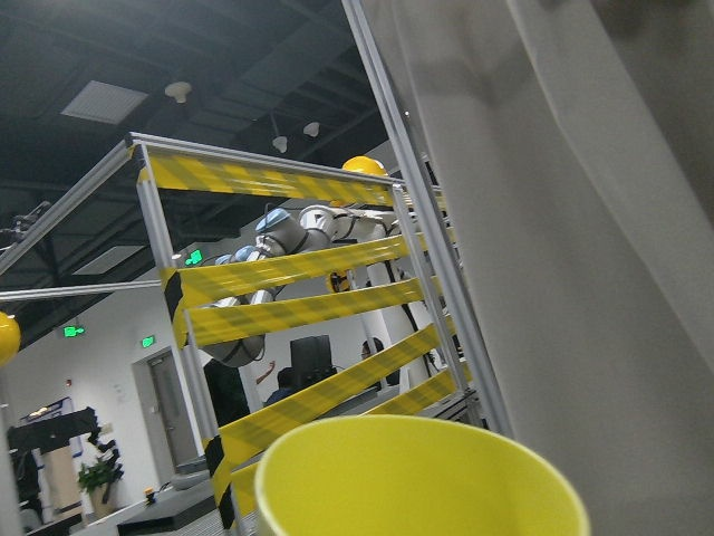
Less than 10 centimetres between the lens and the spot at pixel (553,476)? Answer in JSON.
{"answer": false}
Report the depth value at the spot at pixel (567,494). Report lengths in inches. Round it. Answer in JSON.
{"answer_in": 5}
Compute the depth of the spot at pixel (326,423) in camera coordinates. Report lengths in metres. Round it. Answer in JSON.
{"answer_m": 0.16}
